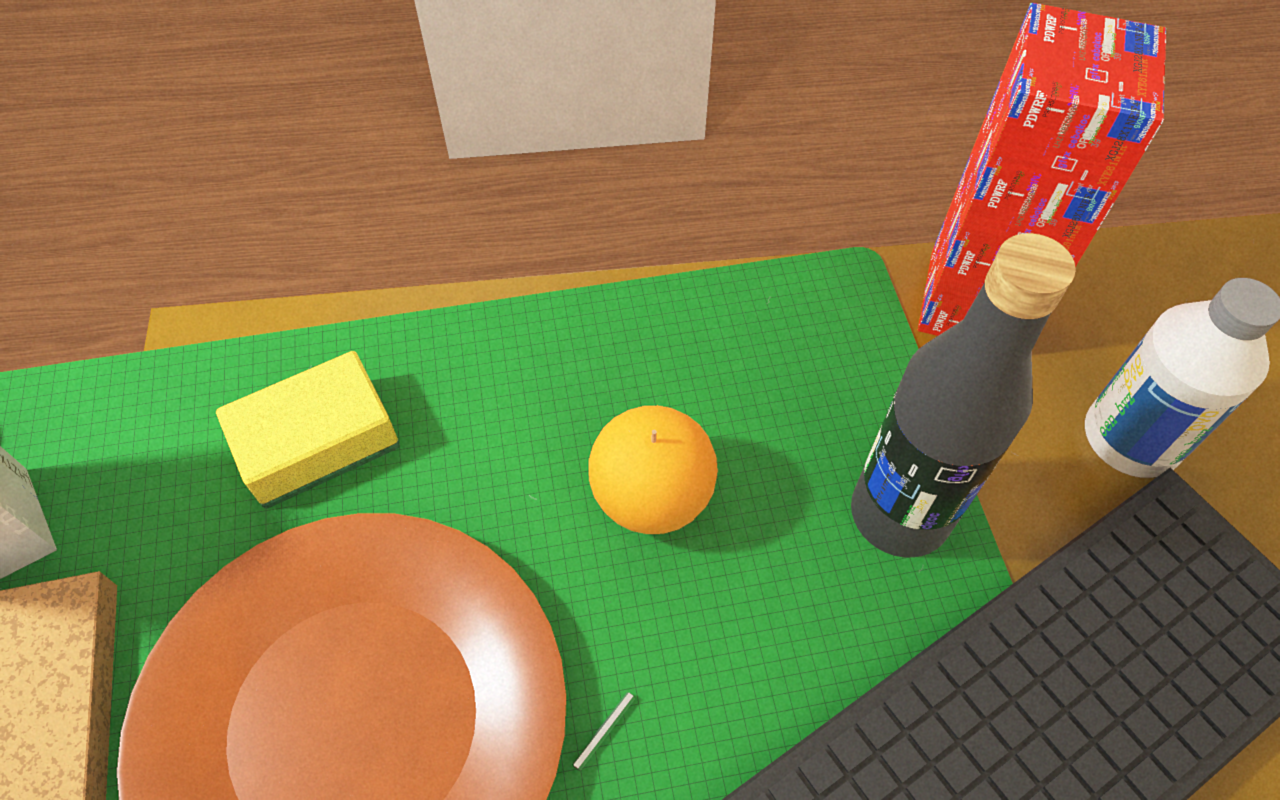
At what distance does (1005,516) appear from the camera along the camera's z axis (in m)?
0.590

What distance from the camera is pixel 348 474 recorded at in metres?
0.600

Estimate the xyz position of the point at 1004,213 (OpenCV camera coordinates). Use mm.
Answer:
(202, -103, 551)

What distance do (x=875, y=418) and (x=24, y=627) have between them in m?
0.495

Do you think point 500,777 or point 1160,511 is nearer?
point 500,777

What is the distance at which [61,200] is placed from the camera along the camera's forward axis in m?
1.751

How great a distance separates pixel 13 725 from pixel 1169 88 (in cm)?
208.5

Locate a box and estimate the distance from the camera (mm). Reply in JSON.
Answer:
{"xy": [1049, 147], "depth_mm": 506}

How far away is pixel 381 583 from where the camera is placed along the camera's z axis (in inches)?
21.91

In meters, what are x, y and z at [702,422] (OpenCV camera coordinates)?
(0.039, 0.014, 0.620)

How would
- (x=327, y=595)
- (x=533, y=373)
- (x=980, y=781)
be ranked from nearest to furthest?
(x=980, y=781) → (x=327, y=595) → (x=533, y=373)

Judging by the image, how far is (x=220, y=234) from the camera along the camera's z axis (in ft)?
5.619

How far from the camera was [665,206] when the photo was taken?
1.750 m

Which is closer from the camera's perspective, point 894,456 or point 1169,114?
point 894,456

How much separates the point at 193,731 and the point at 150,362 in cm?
24.9

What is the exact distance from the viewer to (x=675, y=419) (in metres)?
0.549

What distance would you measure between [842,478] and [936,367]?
0.163m

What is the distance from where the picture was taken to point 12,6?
6.631 ft
